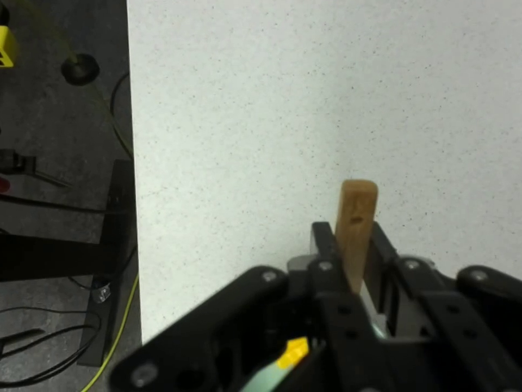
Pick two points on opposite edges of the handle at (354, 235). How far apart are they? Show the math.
True size ≈ 1.3 cm
Edges: (334, 232), (369, 238)
Size in pixels = sqrt((369 - 334)^2 + (238 - 232)^2) = 36 px
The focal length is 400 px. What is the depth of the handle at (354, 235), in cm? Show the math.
Distance = focal length * true size / size in pixels = 400 * 1.3 / 36 = 14.4 cm
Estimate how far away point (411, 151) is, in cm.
44.7
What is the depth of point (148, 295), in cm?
40.0
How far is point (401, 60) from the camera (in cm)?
46.5
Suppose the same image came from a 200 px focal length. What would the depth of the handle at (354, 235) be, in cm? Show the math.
Distance = focal length * true size / size in pixels = 200 * 1.3 / 36 = 7.2 cm
